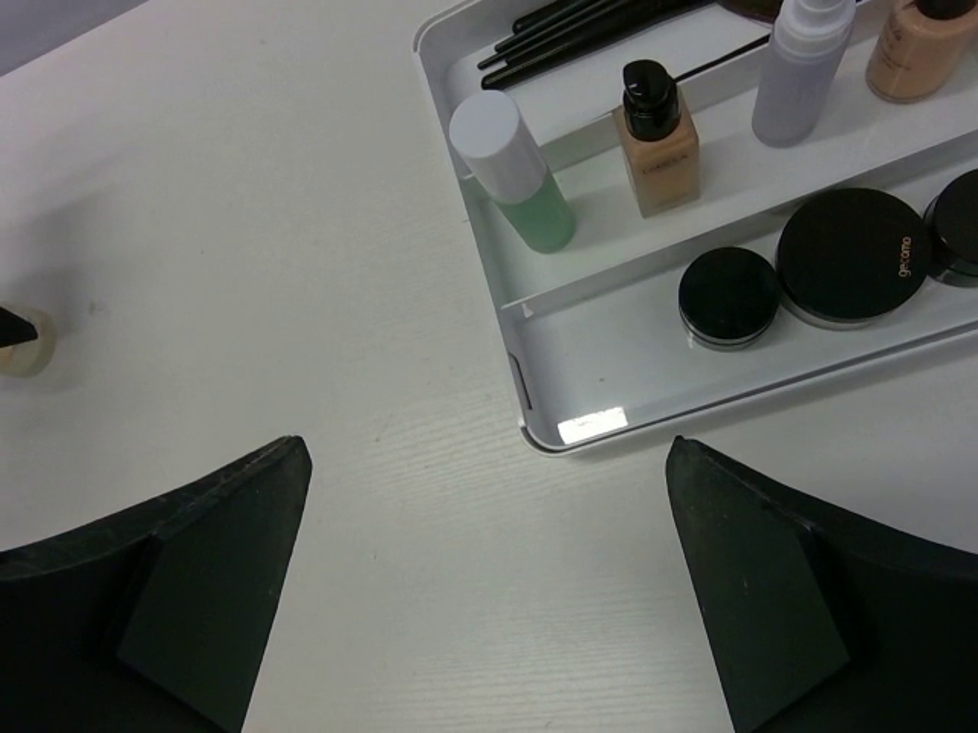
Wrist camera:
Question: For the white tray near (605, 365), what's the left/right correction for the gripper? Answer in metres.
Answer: right: 0.065

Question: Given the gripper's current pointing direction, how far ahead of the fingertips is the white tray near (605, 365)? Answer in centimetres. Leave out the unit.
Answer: 13.1

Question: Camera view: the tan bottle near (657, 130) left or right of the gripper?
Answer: right

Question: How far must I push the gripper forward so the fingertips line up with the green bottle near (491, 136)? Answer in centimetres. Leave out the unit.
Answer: 14.2

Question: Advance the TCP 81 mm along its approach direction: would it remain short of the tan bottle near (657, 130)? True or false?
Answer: true

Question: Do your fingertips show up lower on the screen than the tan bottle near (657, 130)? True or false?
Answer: true

